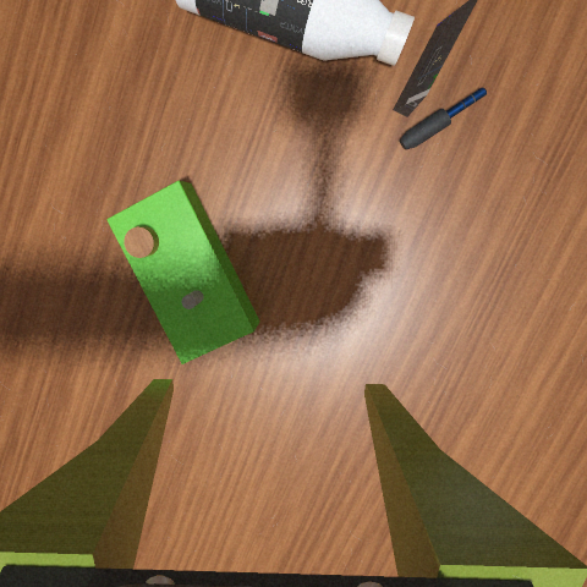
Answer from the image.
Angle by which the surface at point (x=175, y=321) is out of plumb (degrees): 90
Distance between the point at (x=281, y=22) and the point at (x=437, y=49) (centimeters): 10.1
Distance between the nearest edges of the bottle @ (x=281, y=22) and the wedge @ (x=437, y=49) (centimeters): 1.6
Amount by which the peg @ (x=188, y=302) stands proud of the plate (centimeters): 2.2
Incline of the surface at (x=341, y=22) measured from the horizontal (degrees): 33
